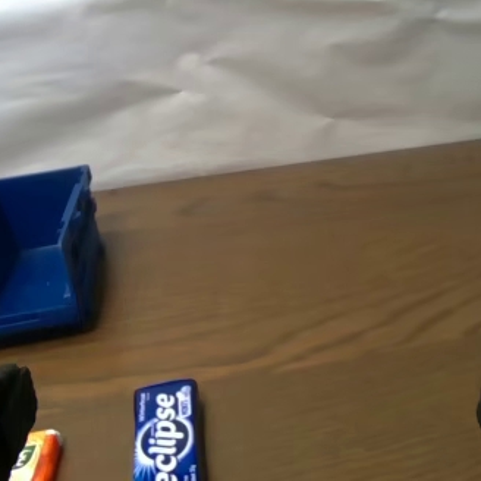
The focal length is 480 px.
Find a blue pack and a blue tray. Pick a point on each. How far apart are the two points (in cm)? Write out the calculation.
Blue pack: pixel (166, 430), depth ≈ 26.8 cm
Blue tray: pixel (15, 283), depth ≈ 43.9 cm
Difference in the image plane ≈ 18.3 cm
Depth difference = 43.9 - 26.8 = 17.1 cm
Distance = √(difference in the image plane² + depth difference²) = √(18.3² + 17.1²) = 25.0 cm
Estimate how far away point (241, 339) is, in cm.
35.7
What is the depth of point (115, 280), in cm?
43.7
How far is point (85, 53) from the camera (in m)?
0.517
